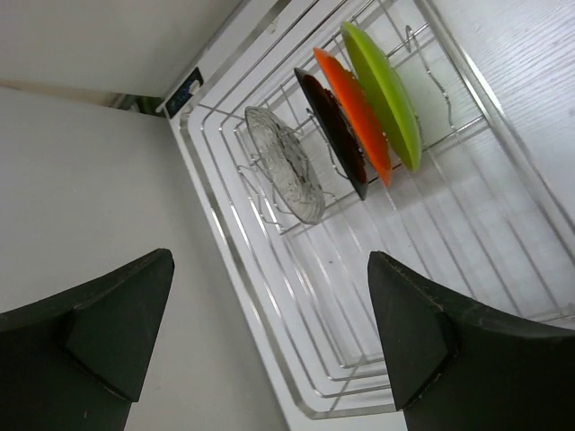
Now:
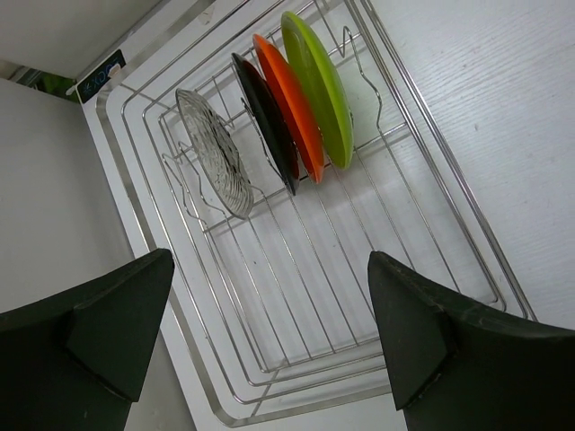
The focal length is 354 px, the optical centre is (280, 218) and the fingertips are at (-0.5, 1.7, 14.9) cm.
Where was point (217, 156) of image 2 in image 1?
[284, 169]
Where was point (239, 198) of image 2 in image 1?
[309, 207]
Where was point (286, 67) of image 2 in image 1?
[344, 76]
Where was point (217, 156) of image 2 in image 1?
[284, 169]
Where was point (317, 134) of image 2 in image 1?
[381, 139]
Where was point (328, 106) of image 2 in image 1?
[388, 111]
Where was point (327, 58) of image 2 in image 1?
[385, 62]
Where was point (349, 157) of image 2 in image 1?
[416, 159]
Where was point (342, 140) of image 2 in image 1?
[406, 144]
